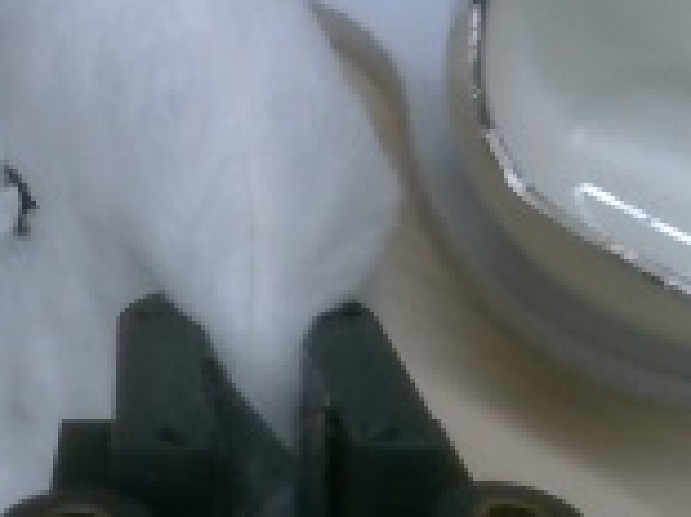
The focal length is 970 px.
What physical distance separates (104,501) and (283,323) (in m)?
0.03

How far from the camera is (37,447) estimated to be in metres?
0.14

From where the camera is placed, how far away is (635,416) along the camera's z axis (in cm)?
25.7

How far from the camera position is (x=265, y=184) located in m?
0.10

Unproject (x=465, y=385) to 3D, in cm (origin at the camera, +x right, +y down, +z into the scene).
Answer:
(3.0, 3.3, 26.2)

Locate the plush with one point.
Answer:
(100, 184)

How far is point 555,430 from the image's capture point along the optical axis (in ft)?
0.84

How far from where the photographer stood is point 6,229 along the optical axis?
5.74 inches

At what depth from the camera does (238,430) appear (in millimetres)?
94

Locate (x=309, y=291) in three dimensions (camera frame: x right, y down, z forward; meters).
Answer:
(-0.004, 0.003, 0.101)

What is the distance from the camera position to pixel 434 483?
79mm

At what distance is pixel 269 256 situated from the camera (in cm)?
9.7
